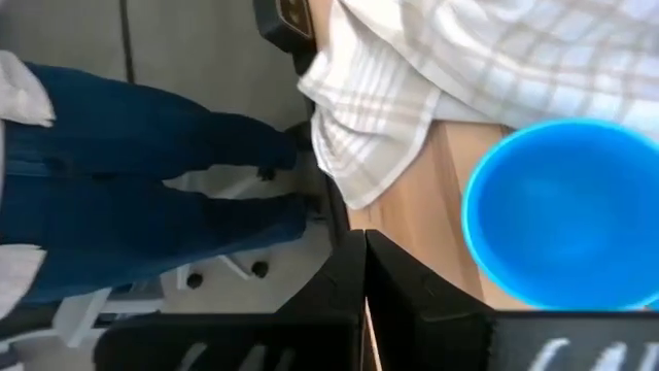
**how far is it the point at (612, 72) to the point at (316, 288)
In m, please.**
It comes to 0.215 m.

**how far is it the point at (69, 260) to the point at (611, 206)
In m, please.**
It comes to 0.595 m.

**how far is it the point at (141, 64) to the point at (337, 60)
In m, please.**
It comes to 1.981 m.

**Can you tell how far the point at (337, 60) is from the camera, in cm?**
Approximately 23.7 cm.

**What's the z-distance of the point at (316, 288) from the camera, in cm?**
About 6.7 cm.

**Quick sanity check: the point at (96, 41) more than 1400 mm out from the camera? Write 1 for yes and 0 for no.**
1

